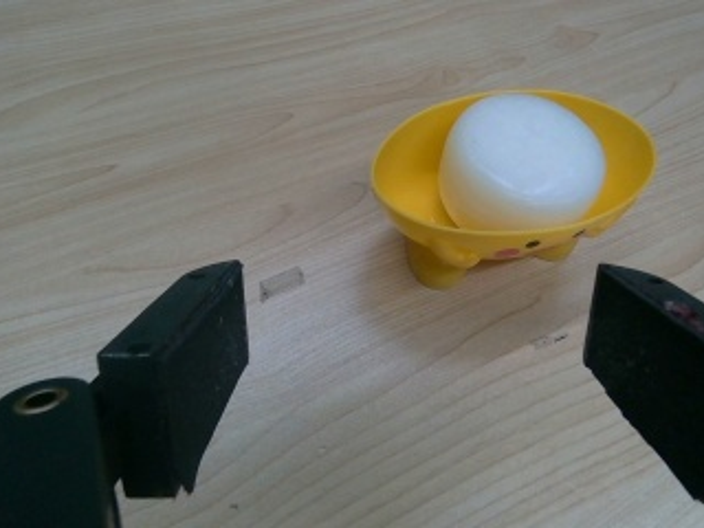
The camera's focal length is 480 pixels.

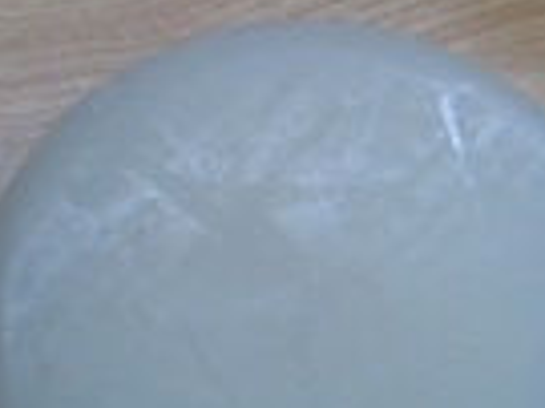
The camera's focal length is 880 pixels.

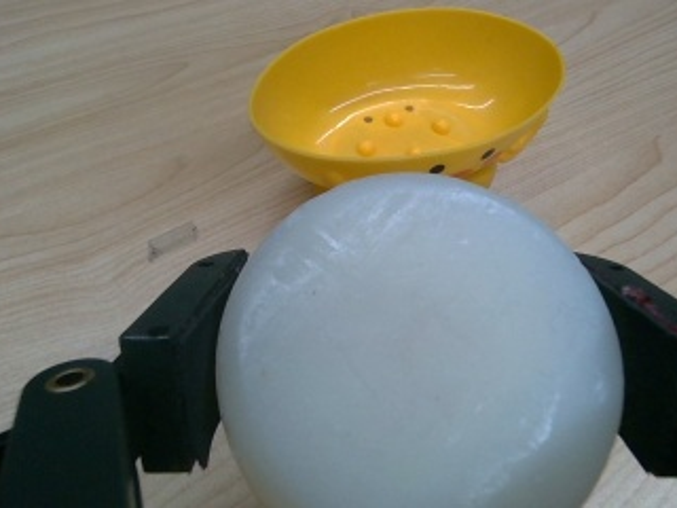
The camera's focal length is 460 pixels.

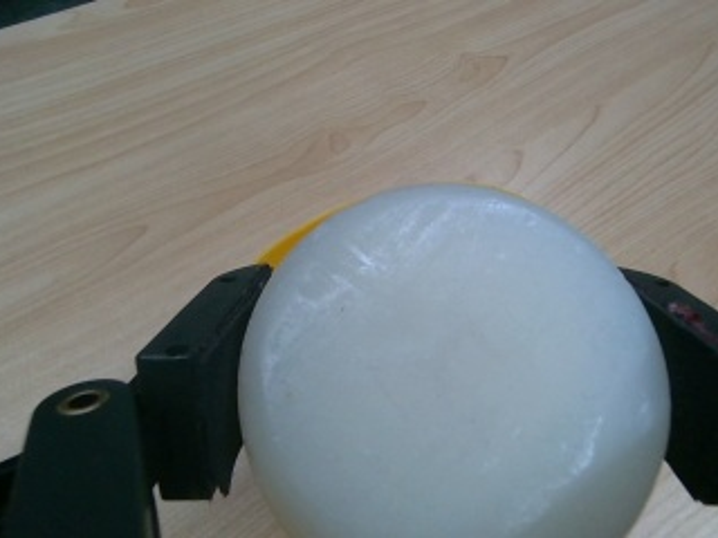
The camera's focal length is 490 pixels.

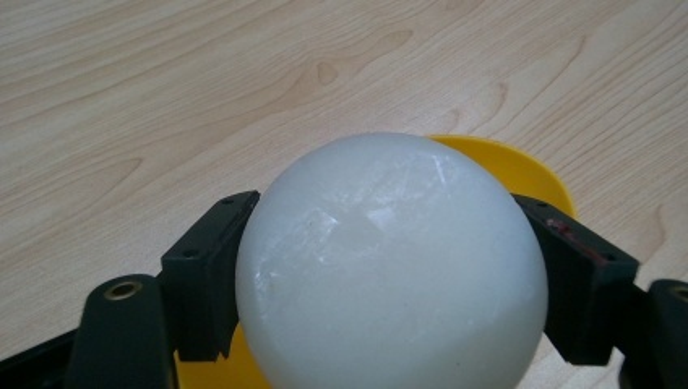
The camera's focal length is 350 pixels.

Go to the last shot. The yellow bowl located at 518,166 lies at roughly 0.118 m from the camera.
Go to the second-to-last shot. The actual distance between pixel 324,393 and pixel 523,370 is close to 0.028 m.
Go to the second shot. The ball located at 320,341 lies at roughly 0.064 m from the camera.
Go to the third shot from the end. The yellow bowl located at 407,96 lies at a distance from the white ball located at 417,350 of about 0.162 m.
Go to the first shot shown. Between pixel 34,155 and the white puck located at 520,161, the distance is 0.241 m.
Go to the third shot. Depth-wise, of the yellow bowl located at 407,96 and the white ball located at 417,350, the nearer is the white ball.
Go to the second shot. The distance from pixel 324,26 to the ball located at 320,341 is 0.035 m.
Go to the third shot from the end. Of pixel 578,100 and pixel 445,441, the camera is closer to pixel 445,441.
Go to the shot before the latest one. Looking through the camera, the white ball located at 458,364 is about 0.068 m away.
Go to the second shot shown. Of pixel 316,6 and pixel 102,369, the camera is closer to pixel 102,369.
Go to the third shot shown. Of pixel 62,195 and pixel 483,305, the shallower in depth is pixel 483,305.
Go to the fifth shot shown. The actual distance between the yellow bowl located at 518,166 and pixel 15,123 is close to 0.234 m.
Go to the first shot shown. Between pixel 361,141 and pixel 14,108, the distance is 0.192 m.
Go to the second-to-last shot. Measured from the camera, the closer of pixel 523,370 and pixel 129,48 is pixel 523,370.
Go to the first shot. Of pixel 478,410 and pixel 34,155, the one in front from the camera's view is pixel 478,410.
